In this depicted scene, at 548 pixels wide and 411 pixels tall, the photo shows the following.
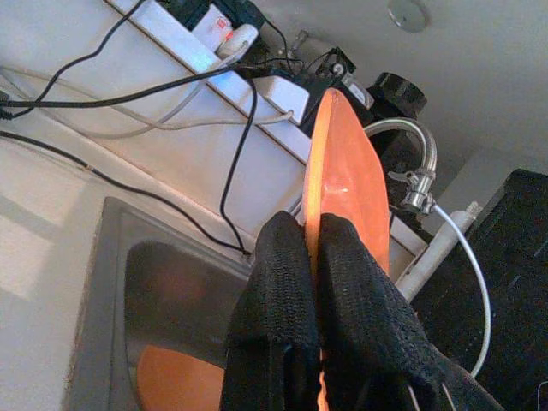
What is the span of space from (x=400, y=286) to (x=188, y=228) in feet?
1.47

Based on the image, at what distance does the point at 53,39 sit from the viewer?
16.33 inches

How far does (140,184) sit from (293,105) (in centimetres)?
25.8

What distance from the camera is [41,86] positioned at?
1.378ft

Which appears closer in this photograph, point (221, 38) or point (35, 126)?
point (35, 126)

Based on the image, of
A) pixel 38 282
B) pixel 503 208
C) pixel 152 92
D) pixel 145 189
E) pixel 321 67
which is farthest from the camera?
pixel 321 67

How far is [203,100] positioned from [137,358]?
0.35 m

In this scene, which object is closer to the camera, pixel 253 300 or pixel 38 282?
pixel 253 300

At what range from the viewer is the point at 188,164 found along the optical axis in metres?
0.54

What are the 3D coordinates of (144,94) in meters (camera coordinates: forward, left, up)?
(0.410, 0.157, 0.137)

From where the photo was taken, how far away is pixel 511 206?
2.022ft

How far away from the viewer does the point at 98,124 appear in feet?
1.54

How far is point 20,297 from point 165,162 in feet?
1.11

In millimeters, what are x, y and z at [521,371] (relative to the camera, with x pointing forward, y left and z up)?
(503, -358, -235)

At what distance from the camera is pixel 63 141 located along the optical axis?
450 mm

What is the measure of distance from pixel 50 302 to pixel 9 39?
1.148ft

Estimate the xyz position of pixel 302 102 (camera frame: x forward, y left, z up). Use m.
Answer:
(0.531, -0.042, 0.165)

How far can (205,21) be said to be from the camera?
51.2cm

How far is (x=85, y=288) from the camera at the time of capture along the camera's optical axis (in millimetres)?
270

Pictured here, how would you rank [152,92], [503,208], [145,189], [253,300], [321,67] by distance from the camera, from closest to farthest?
1. [253,300]
2. [152,92]
3. [145,189]
4. [503,208]
5. [321,67]

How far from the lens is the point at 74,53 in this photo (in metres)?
0.43

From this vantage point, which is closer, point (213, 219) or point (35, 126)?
point (35, 126)

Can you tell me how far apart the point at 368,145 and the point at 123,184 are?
0.39 meters
